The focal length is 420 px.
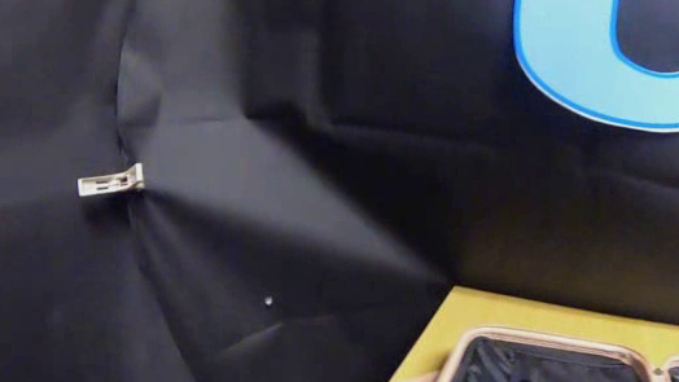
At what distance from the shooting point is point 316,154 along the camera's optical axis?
1.893 ft

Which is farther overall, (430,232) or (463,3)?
(430,232)

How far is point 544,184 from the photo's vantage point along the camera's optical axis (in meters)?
0.46

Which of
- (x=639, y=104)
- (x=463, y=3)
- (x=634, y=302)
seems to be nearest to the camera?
(x=639, y=104)

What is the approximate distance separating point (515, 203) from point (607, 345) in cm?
23.4

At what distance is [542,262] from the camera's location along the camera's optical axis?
526 millimetres

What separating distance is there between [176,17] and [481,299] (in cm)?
65.4

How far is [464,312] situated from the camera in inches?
22.86

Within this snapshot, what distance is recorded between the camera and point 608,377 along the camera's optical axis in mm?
335

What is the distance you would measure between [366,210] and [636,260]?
0.39 metres

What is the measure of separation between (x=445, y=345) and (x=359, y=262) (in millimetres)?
191

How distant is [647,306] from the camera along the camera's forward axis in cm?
47.1

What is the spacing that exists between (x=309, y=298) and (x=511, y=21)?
514 mm

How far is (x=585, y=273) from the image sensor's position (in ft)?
1.64

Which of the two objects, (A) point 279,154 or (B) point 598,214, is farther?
(A) point 279,154

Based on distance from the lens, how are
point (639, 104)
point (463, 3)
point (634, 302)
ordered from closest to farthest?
point (639, 104), point (463, 3), point (634, 302)

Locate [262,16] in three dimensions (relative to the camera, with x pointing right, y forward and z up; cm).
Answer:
(-11.9, 51.1, 26.5)

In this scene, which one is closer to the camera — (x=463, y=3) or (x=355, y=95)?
(x=463, y=3)

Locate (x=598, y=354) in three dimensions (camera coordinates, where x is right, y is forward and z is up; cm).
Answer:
(28.7, 36.7, -20.8)

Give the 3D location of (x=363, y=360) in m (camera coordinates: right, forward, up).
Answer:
(0.029, 0.654, -0.325)

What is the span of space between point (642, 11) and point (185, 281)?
661 millimetres

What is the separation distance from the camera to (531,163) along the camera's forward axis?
0.45m

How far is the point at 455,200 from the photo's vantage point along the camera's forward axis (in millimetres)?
534
